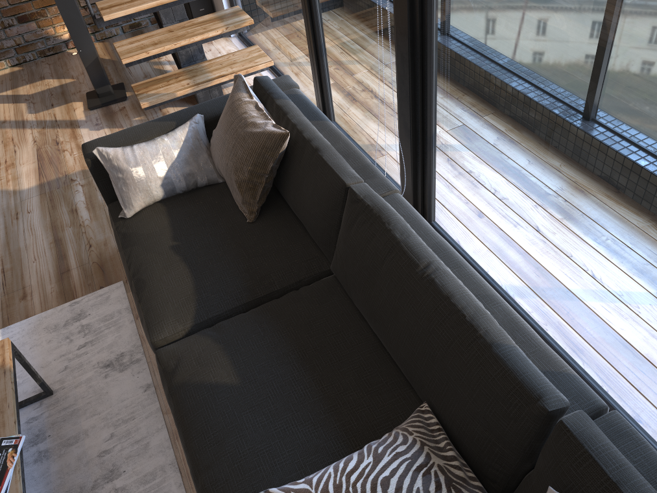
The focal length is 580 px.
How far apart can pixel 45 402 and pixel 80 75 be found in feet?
9.68

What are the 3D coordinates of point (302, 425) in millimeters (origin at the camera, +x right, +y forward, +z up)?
(-73, 1611, -505)

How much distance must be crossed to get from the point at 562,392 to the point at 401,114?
1.39 meters

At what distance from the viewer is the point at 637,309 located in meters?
1.63

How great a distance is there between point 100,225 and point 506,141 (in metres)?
2.11

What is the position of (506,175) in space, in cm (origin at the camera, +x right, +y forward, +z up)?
(61, 196, 24)

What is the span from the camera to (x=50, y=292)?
268 cm

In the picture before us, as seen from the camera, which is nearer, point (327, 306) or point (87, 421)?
point (327, 306)

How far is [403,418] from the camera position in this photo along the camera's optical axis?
1604 mm

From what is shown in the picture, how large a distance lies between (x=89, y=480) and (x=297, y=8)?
2494 mm

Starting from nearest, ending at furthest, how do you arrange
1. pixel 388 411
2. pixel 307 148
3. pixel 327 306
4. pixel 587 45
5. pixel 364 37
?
pixel 587 45 → pixel 388 411 → pixel 327 306 → pixel 307 148 → pixel 364 37

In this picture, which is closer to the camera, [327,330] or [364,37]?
[327,330]

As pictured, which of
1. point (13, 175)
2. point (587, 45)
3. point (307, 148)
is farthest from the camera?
point (13, 175)

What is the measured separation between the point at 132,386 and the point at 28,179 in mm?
1814

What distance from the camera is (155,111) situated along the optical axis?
381 centimetres

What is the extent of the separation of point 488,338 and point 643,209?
0.53 meters

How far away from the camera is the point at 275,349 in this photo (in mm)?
1820

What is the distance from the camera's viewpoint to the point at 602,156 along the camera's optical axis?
1.53 meters

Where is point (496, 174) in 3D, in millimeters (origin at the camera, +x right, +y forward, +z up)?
(589, 2020, 251)

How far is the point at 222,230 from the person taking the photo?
89.6 inches

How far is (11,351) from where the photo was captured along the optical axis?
200 centimetres

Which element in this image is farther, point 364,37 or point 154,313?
point 364,37

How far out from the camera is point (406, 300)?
1.61 metres
